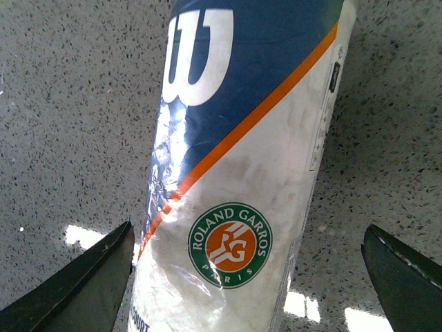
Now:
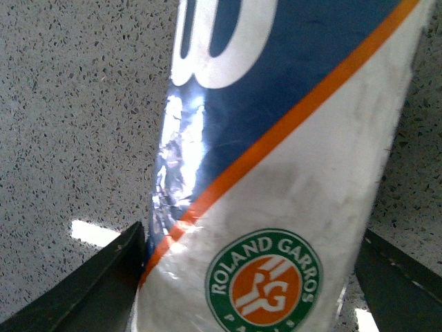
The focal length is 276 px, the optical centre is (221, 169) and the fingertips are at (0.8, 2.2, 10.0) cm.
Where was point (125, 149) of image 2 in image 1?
[128, 150]
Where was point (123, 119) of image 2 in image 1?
[126, 125]
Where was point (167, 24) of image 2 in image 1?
[164, 46]
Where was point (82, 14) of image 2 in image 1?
[91, 36]
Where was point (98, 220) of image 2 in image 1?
[104, 213]
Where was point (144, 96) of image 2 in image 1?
[145, 106]
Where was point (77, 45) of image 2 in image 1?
[87, 62]
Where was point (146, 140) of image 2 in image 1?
[147, 143]
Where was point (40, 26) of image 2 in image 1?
[54, 46]
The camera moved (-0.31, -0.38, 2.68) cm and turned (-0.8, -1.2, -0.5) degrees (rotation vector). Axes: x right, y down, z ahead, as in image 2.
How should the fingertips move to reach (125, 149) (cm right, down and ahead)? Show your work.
Same point in image 1: (128, 150)
Lens distortion: small
Without the rotation = (128, 150) rotated by (0.8, 1.2, 0.5) degrees = (134, 145)
Shift in x = 134 - 125 = 9 px, too small to triangulate
Estimated depth ≈ 15.4 cm
Right of the camera = (x - centre x) × depth / focal length = (125 - 221) × 15.4 / 276 = -5.4 cm
Down from the camera = (y - centre y) × depth / focal length = (149 - 169) × 15.4 / 276 = -1.1 cm
From the fingertips = (right, down, depth) - fingertips = (-5.4, -1.1, 15.4) - (0.8, 2.2, 10.0) = (-6.2, -3.3, 5.4) cm
Would the fingertips close on that exact spot? no
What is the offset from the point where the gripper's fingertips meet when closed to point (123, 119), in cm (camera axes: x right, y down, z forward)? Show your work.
Same point in image 1: (126, 125)
Lens distortion: small
Without the rotation = (126, 125) rotated by (0.8, 1.2, 0.5) degrees = (133, 121)
Shift in x = 133 - 123 = 10 px
Pixels from centre = 133 - 221 = -88 px
Depth = (focal length × move right - pixels from centre × move ahead) / shift = (276 × (-0.31) - (-88) × 2.68) / 10 = (-85.56 - (-235.84)) / 10 = 150.28 / 10 = 15.0 cm
Right of the camera = (x - centre x) × depth / focal length = (123 - 221) × 15.0 / 276 = -5.3 cm
Down from the camera = (y - centre y) × depth / focal length = (119 - 169) × 15.0 / 276 = -2.7 cm
From the fingertips = (right, down, depth) - fingertips = (-5.3, -2.7, 15.0) - (0.8, 2.2, 10.0) = (-6.1, -4.9, 5.0) cm
Would the fingertips close on that exact spot? no
